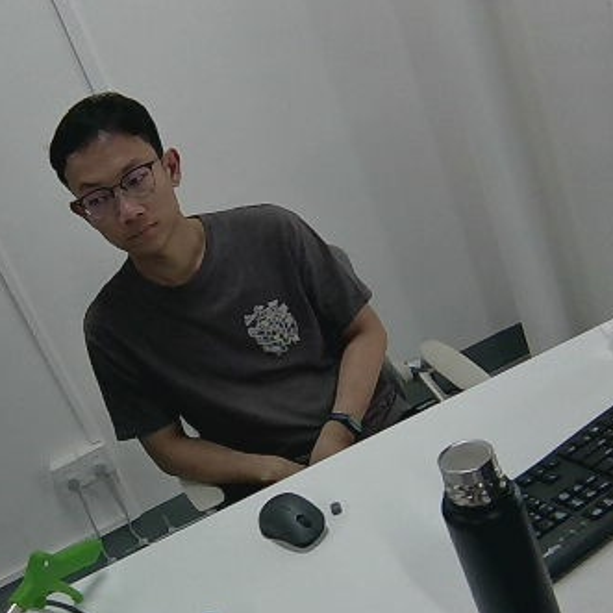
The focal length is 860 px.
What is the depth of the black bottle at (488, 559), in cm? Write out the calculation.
Physical size ≈ 6.5 cm
Endpoints: (464, 568), (535, 543)
Size in pixels = √((535 − 464)² + (568 − 543)²) = 75 px
Distance from the camera = focal length × physical size ÷ size in pixels = 860 × 6.5 ÷ 75 = 74.5 cm
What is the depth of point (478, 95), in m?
2.053
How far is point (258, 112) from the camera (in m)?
2.306
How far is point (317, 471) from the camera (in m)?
1.217
